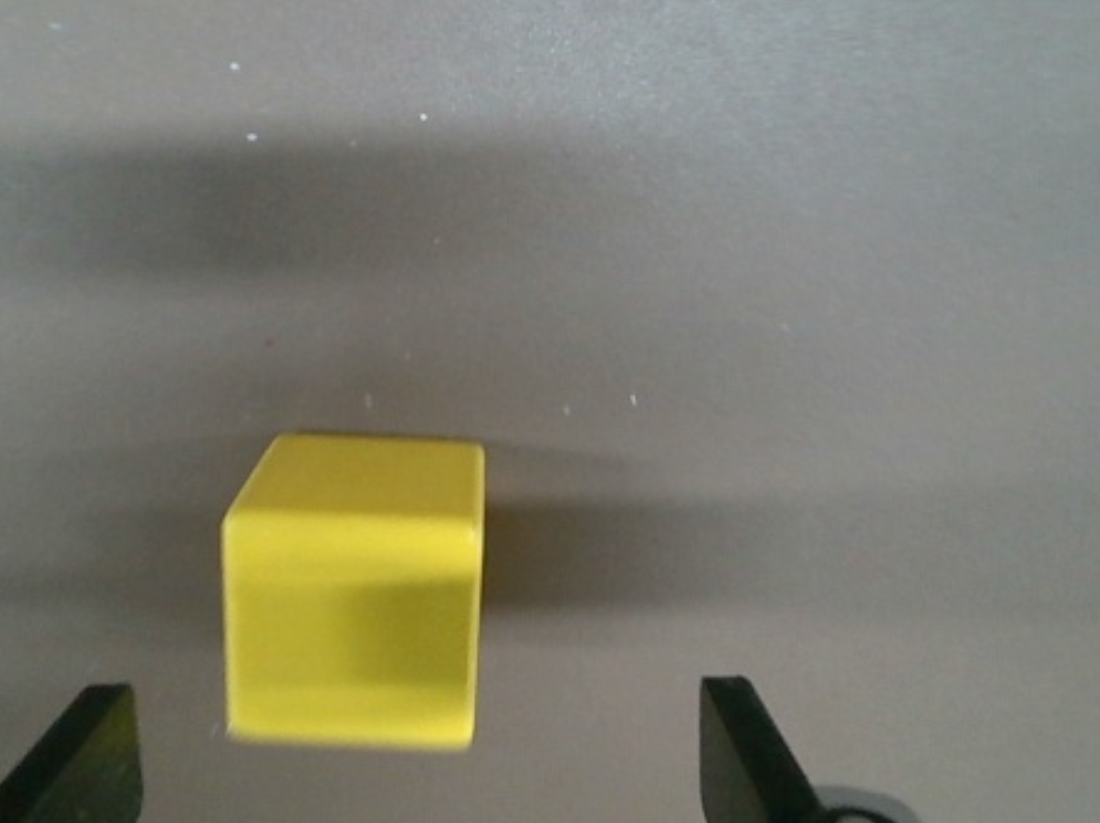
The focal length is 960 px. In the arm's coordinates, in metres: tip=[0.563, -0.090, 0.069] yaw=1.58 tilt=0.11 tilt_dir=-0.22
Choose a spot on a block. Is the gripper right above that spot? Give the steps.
Block: at (354, 532)
Spot straight below the gripper: (429, 630)
Offset right in the picture ~ -0.014 m
Offset up in the picture ~ 0.020 m
Picture right, in the arm's axes = (cos(yaw), sin(yaw)) = (cos(1.58), sin(1.58)) = (-0.009, 1.000)
Picture up, in the arm's axes = (-sin(yaw), cos(yaw)) = (-1.000, -0.009)
Move = offset right * picture right + offset up * picture up = -0.014 * (-0.009, 1.000) + 0.020 * (-1.000, -0.009) = (-0.020, -0.014) m
Goal = tip + move = (0.563, -0.090) + (-0.020, -0.014) = (0.543, -0.104) m
Length of the move = sqrt((-0.020)**2 + (-0.014)**2) = 0.024 m
Lined up (within 0.02 m)? 0.024 >= 0.02, so no
